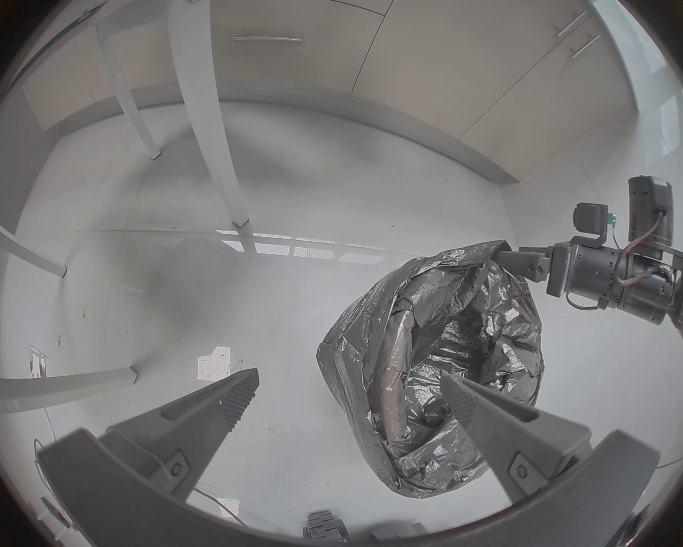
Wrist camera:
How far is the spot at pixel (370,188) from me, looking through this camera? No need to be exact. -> 48 centimeters
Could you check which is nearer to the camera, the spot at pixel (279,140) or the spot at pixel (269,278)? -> the spot at pixel (269,278)
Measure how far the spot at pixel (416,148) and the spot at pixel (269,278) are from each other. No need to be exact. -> 65 centimeters
